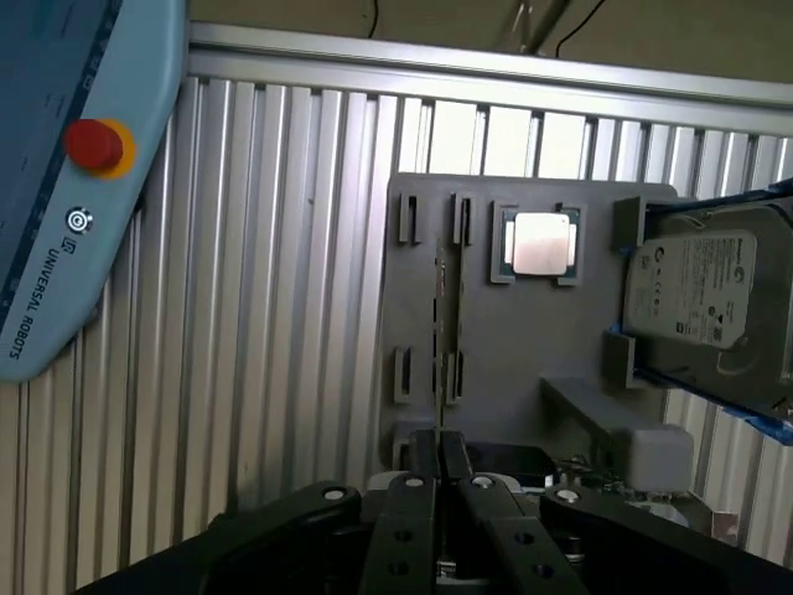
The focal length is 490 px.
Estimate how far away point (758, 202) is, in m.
0.230
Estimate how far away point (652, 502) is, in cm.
28.1
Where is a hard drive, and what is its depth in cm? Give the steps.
Pixel: (709, 288)
Endpoints: (707, 201), (707, 396)
Apparent size = 396 - 201 = 195 px
Physical size ~ 10.6 cm
Depth = focal length * physical size / apparent size = 490 * 10.6 / 195 = 26.6 cm
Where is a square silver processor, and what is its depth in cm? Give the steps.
Pixel: (540, 248)
Endpoints: (538, 213), (538, 274)
Apparent size = 274 - 213 = 61 px
Physical size ~ 4.2 cm
Depth = focal length * physical size / apparent size = 490 * 4.2 / 61 = 33.7 cm
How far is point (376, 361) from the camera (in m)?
0.363
